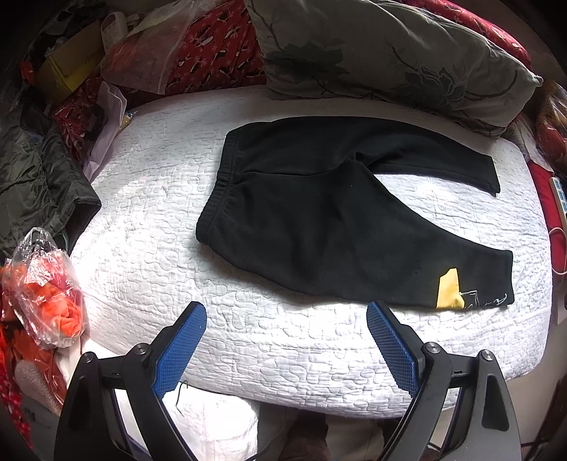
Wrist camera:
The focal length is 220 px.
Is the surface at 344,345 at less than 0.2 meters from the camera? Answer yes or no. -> no
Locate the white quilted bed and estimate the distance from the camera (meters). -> 159,220, 0.38 meters
